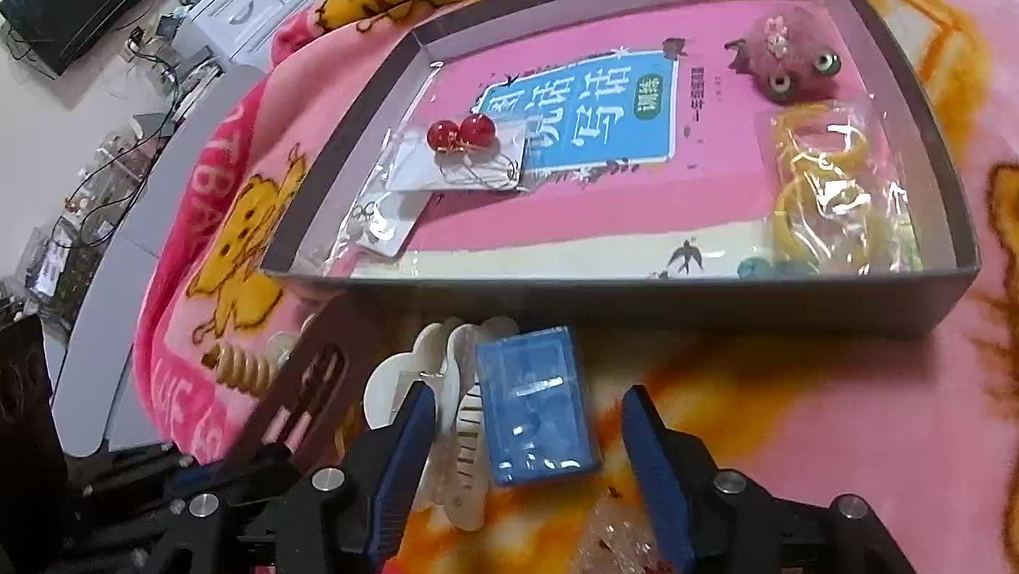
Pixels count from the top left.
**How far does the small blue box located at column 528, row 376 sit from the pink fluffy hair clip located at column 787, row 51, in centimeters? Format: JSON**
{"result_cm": 16.1}

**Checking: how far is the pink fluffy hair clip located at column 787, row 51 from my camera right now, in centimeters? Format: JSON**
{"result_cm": 13.7}

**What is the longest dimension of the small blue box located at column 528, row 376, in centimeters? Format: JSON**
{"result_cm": 4.2}

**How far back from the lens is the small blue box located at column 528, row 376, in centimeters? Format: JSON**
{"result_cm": 12.3}

